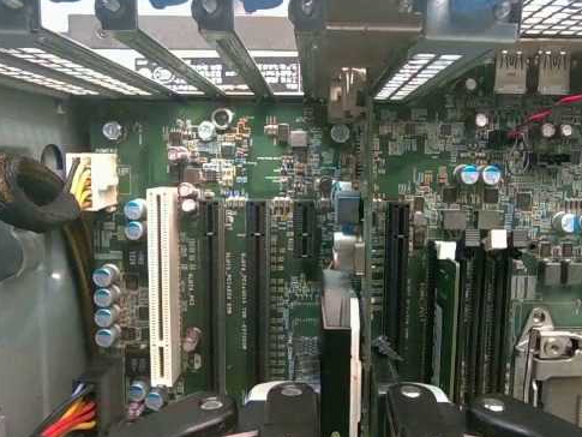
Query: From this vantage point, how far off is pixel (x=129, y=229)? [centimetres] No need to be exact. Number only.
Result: 21
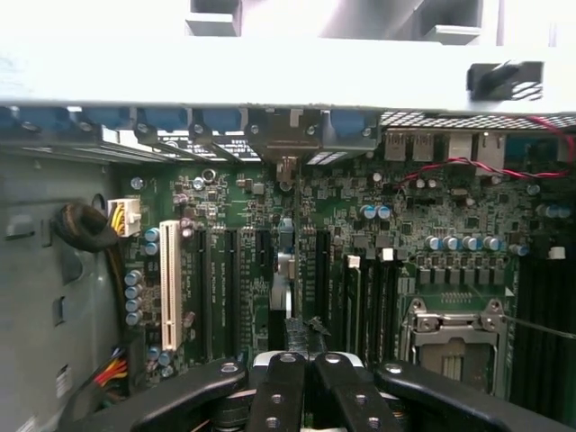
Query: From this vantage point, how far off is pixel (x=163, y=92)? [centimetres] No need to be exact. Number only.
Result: 9
